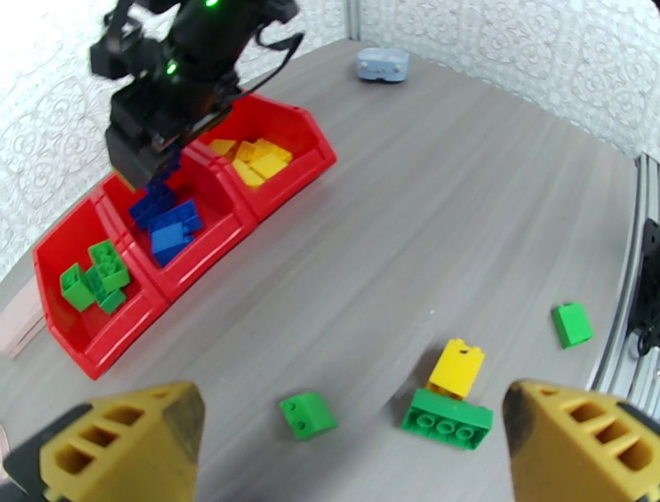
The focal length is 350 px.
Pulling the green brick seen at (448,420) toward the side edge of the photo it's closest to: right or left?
Right.
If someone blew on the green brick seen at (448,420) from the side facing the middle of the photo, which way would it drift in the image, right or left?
Right.
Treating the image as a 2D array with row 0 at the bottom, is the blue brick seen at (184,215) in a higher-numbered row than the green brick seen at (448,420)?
Yes.
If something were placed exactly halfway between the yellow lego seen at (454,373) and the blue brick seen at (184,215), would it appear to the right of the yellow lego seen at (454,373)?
No.
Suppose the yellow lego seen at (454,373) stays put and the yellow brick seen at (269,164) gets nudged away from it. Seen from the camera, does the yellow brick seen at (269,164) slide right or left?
Left.
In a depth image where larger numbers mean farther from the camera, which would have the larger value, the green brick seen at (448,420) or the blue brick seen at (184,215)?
The blue brick.
